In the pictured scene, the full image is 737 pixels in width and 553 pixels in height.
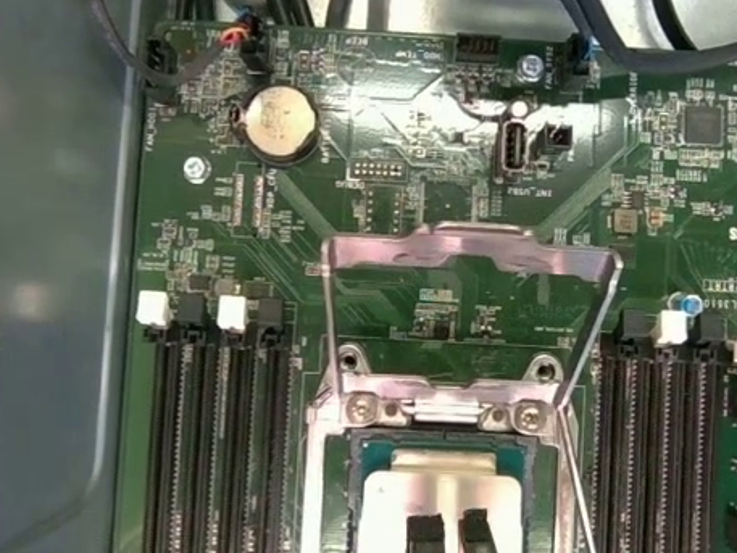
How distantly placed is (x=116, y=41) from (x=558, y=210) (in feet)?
0.407

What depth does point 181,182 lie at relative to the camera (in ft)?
0.613

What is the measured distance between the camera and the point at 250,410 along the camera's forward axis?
0.179 m

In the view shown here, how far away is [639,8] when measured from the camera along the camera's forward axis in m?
0.197

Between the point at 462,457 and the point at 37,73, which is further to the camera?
the point at 462,457

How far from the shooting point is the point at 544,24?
0.199 metres

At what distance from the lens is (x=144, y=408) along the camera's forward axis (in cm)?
18.1

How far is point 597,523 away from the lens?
0.173 meters

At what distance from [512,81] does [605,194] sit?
43mm

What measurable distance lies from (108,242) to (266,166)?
0.155 ft

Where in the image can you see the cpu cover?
(473, 245)

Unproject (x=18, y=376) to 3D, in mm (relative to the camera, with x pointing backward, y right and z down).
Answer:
(-139, -73, 21)

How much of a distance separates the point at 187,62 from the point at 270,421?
0.347 ft

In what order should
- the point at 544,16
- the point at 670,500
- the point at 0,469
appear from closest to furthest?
the point at 0,469 < the point at 670,500 < the point at 544,16

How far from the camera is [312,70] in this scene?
18.7 cm

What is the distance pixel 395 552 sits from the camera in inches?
6.66

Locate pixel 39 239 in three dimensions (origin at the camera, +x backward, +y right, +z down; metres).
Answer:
(-0.145, -0.072, -0.008)

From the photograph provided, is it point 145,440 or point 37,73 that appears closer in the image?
point 37,73
